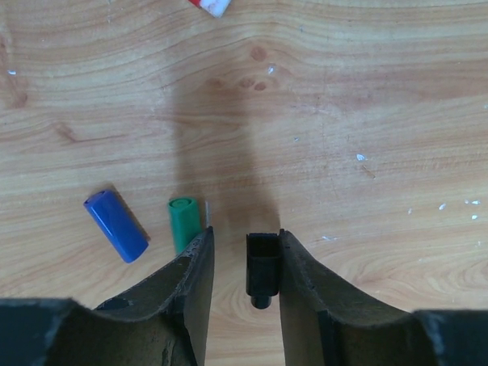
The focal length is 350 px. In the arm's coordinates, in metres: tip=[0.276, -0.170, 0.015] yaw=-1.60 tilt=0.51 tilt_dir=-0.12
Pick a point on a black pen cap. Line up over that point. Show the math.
Black pen cap: at (262, 265)
Where the gripper would land: (247, 238)
Error right in the image ≈ 0.005 m
Error up in the image ≈ 0.000 m
Image right, in the arm's axes = (cos(yaw), sin(yaw)) = (cos(-1.60), sin(-1.60)) = (-0.029, -1.000)
Image up, in the arm's axes = (-sin(yaw), cos(yaw)) = (1.000, -0.029)
Move = error right × image right + error up × image up = 0.005 × (-0.029, -1.000) + 0.000 × (1.000, -0.029) = (0.000, -0.005) m
New position = tip + move = (0.276, -0.170) + (0.000, -0.005) = (0.276, -0.175) m
Distance to move = √(0.000² + (-0.005)²) = 0.005 m
Lined up before moving (within 0.02 m)? 0.005 < 0.02, so yes
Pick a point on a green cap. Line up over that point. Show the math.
Green cap: at (183, 223)
Where the gripper would land: (247, 238)
Error right in the image ≈ -0.026 m
Error up in the image ≈ 0.008 m
Image right, in the arm's axes = (cos(yaw), sin(yaw)) = (cos(-1.60), sin(-1.60)) = (-0.029, -1.000)
Image up, in the arm's axes = (-sin(yaw), cos(yaw)) = (1.000, -0.029)
Move = error right × image right + error up × image up = -0.026 × (-0.029, -1.000) + 0.008 × (1.000, -0.029) = (0.009, 0.026) m
New position = tip + move = (0.276, -0.170) + (0.009, 0.026) = (0.285, -0.144) m
Distance to move = √(0.009² + 0.026²) = 0.028 m
Lined up before moving (within 0.02 m)? 0.028 ≥ 0.02, so no
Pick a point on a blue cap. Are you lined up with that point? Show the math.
Blue cap: at (115, 226)
Where the gripper would land: (247, 238)
Error right in the image ≈ -0.053 m
Error up in the image ≈ 0.007 m
Image right, in the arm's axes = (cos(yaw), sin(yaw)) = (cos(-1.60), sin(-1.60)) = (-0.029, -1.000)
Image up, in the arm's axes = (-sin(yaw), cos(yaw)) = (1.000, -0.029)
Move = error right × image right + error up × image up = -0.053 × (-0.029, -1.000) + 0.007 × (1.000, -0.029) = (0.009, 0.053) m
New position = tip + move = (0.276, -0.170) + (0.009, 0.053) = (0.285, -0.117) m
Distance to move = √(0.009² + 0.053²) = 0.054 m
Lined up (within 0.02 m)? 0.054 ≥ 0.02, so no
